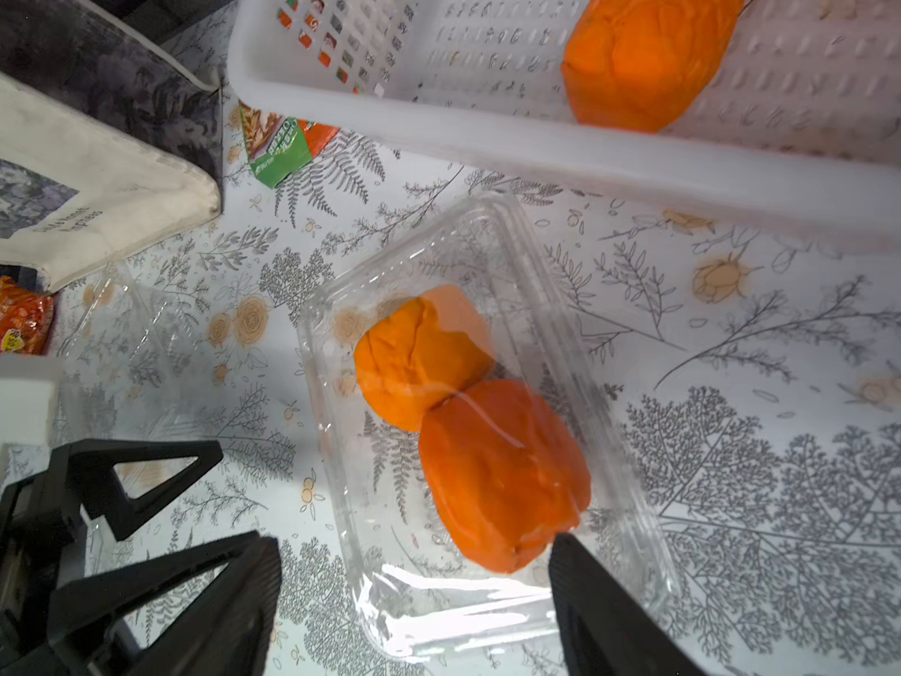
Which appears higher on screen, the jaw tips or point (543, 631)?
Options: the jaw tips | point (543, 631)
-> the jaw tips
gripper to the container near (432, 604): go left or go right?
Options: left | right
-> right
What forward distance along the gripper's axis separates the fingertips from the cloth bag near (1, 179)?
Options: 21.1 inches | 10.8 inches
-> 10.8 inches
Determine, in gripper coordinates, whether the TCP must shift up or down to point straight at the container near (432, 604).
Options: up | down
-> down
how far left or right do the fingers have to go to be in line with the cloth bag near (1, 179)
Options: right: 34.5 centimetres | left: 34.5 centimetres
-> left: 34.5 centimetres
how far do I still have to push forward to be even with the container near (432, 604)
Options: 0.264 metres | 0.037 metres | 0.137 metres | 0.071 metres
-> 0.071 metres
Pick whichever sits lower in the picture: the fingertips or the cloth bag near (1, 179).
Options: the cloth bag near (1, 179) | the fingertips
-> the fingertips
